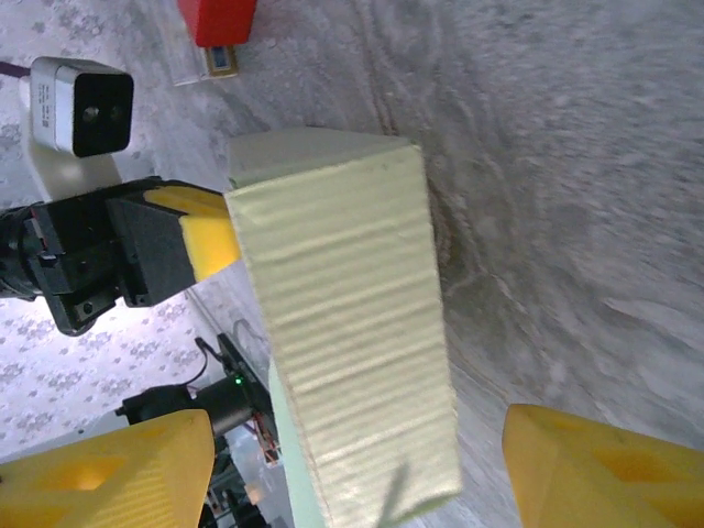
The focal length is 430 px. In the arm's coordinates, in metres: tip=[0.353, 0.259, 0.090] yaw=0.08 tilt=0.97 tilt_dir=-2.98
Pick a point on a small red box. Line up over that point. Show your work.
Small red box: at (218, 22)
Where the gripper would land: (561, 308)
Offset right in the image ~ -0.196 m
Offset up in the image ~ 0.081 m
Image right, in the arm's axes = (cos(yaw), sin(yaw)) = (cos(0.08), sin(0.08)) = (0.997, 0.080)
Image up, in the arm's axes = (-sin(yaw), cos(yaw)) = (-0.080, 0.997)
Move = offset right * image right + offset up * image up = -0.196 * (0.997, 0.080) + 0.081 * (-0.080, 0.997) = (-0.202, 0.065) m
Target = tip + move = (0.353, 0.259) + (-0.202, 0.065) = (0.151, 0.324) m
Length of the move = sqrt((-0.202)**2 + 0.065**2) = 0.212 m
Lined up already (within 0.02 m)? 0.212 >= 0.02, so no
